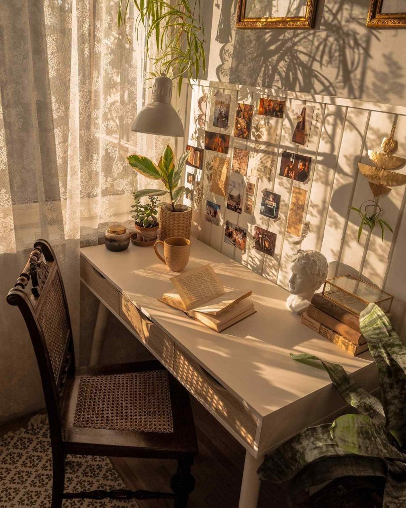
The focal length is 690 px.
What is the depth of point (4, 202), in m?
2.163
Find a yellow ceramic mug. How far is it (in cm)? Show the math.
Location: (174, 253)
Endpoints: (161, 239), (185, 267)
Apparent size = √((185 - 161)² + (267 - 239)²) = 37 px
Physical size ≈ 11.7 cm
Depth = focal length × physical size / apparent size = 690 × 11.7 / 37 = 218.2 cm
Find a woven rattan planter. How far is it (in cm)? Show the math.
Location: (175, 221)
Endpoints: (163, 239), (186, 205)
Apparent size = √((186 - 163)² + (239 - 205)²) = 41 px
Physical size ≈ 14.2 cm
Depth = focal length × physical size / apparent size = 690 × 14.2 / 41 = 239.0 cm
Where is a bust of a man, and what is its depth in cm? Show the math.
Location: (305, 278)
Endpoints: (295, 312), (315, 250)
Apparent size = √((315 - 295)² + (312 - 250)²) = 65 px
Physical size ≈ 18.5 cm
Depth = focal length × physical size / apparent size = 690 × 18.5 / 65 = 196.4 cm
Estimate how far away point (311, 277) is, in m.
1.960
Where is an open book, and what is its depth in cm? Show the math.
Location: (208, 299)
Endpoints: (170, 281), (253, 313)
Apparent size = √((253 - 170)² + (313 - 281)²) = 89 px
Physical size ≈ 25.6 cm
Depth = focal length × physical size / apparent size = 690 × 25.6 / 89 = 198.5 cm
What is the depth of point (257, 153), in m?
2.224
